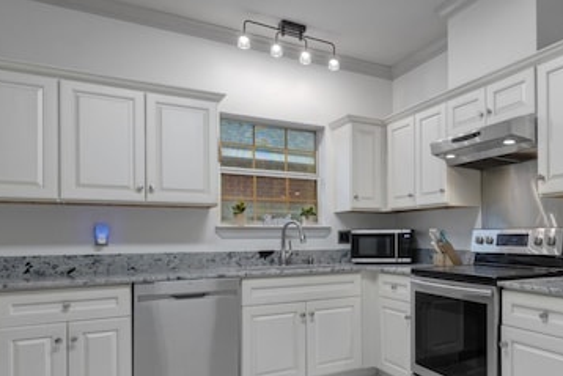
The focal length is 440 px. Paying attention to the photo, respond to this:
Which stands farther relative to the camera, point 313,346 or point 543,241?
point 313,346

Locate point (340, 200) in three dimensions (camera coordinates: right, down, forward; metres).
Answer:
(0.55, 0.12, 3.89)

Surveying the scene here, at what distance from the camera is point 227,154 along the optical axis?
388cm

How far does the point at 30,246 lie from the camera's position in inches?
126

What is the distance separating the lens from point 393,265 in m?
3.48

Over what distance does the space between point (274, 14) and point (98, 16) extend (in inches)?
48.2

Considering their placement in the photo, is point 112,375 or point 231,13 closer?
point 112,375

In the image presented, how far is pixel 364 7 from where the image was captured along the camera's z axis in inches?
129

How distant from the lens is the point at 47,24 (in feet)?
11.2

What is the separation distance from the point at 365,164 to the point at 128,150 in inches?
71.9

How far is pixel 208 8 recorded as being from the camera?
3483 mm

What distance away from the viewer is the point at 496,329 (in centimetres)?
208

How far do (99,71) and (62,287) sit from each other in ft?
5.18

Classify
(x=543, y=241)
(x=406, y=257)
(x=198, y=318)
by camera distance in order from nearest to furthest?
(x=543, y=241) → (x=198, y=318) → (x=406, y=257)

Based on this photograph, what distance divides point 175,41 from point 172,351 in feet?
7.50

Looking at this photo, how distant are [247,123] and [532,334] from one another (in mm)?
2824

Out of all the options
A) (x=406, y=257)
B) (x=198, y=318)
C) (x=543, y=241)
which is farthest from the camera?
(x=406, y=257)

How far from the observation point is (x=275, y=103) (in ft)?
12.9

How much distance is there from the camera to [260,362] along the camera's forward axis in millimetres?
3004

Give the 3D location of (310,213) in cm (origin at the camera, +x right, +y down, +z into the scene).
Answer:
(28, 23, 393)

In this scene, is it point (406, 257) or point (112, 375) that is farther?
point (406, 257)

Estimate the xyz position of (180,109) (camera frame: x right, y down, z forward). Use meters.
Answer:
(-0.67, -0.54, 3.33)

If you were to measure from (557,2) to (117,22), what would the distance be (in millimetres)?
3000
